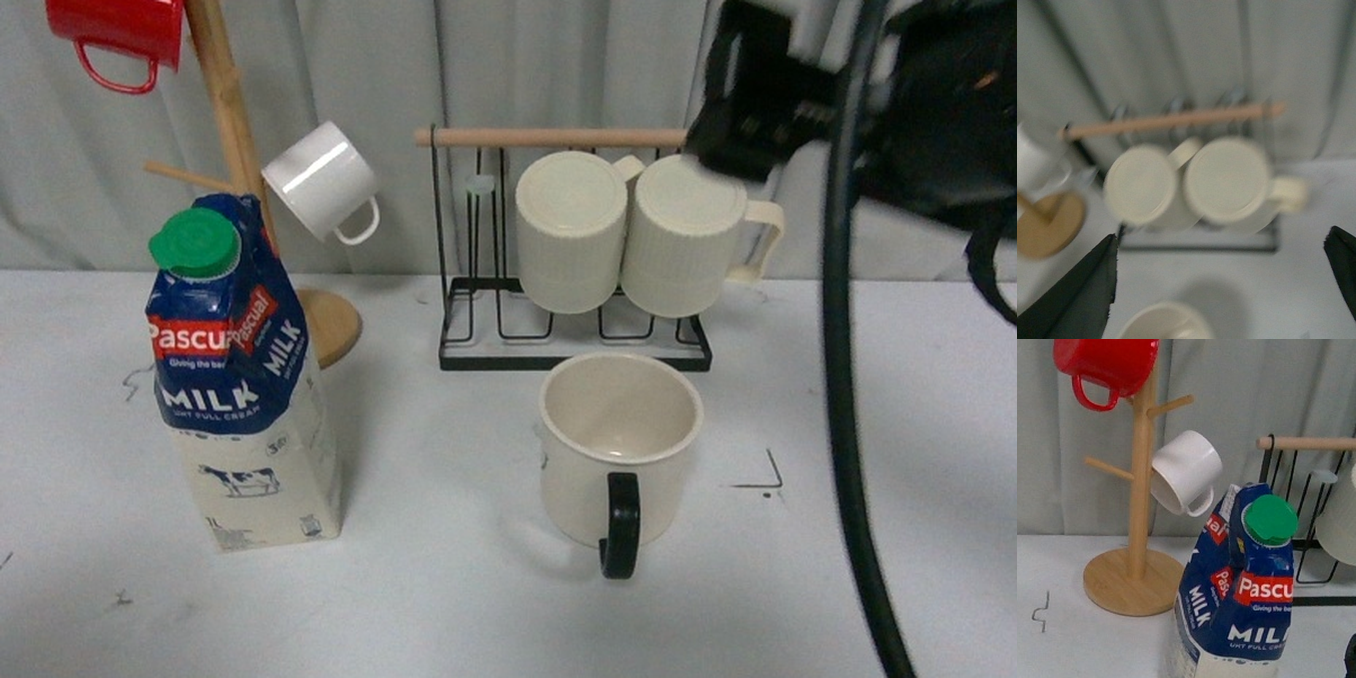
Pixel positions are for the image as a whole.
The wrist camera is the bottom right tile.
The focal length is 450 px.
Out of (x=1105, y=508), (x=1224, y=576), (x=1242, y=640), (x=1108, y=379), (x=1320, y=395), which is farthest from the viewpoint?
(x=1105, y=508)

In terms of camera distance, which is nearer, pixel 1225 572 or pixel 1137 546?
pixel 1225 572

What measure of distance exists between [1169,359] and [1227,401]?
8.3 cm

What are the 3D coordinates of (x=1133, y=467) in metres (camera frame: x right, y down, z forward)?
(-0.055, -0.042, 0.468)

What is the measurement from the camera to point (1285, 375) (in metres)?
0.550

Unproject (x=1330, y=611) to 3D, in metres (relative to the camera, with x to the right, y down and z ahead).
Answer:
(0.165, 0.121, 0.545)

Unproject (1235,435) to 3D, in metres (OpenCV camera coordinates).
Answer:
(0.058, -0.088, 0.571)

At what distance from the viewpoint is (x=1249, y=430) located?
57.5 cm

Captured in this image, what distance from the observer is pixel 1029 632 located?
453 mm

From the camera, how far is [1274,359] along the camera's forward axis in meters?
0.535

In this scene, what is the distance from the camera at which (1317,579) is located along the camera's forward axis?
1.934 ft

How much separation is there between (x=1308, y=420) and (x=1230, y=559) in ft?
0.973

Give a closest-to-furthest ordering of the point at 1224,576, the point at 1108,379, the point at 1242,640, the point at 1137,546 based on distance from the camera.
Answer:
the point at 1242,640 < the point at 1224,576 < the point at 1108,379 < the point at 1137,546

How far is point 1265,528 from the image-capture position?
27.9cm

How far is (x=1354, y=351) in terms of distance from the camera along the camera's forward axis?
0.539m

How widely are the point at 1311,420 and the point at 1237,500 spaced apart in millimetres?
306

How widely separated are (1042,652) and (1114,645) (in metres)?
0.074

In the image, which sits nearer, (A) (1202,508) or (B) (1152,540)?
(A) (1202,508)

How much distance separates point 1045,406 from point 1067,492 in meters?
0.116

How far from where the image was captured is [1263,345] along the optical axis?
51.2 centimetres

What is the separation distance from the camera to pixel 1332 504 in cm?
51.2

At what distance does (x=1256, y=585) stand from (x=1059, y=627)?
0.268 metres
